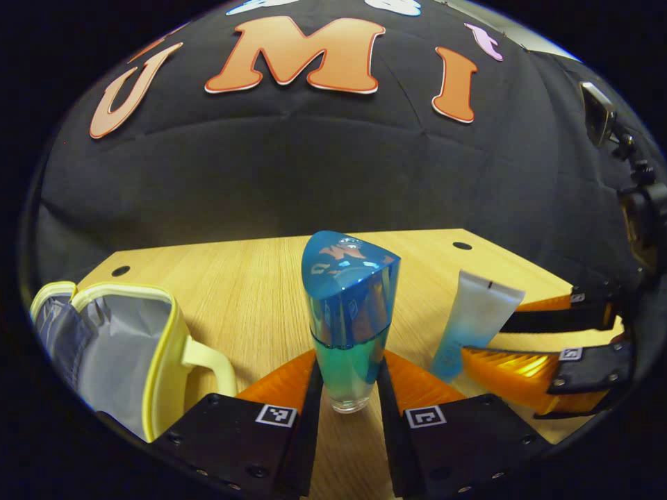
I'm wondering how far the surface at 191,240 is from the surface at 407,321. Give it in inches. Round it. 22 in
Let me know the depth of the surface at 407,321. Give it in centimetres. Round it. 29 cm
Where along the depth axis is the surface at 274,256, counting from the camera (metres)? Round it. 0.48 m
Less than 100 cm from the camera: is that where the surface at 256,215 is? yep
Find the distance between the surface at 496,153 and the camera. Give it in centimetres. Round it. 54 cm
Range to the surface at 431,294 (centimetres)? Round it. 35 cm
